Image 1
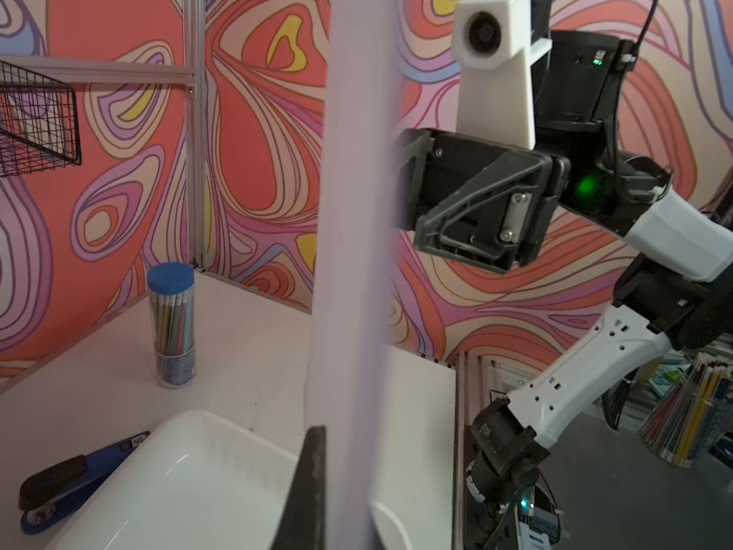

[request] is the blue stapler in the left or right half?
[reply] left
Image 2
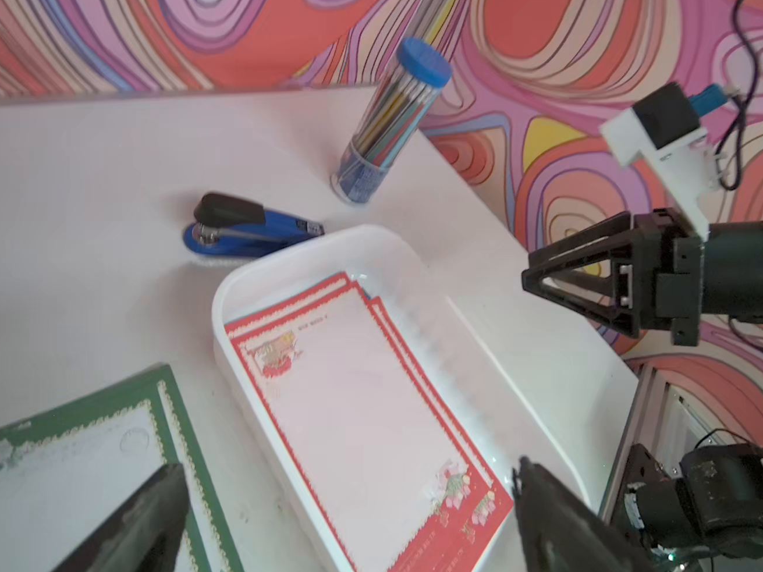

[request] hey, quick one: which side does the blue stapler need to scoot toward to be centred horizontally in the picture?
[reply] right
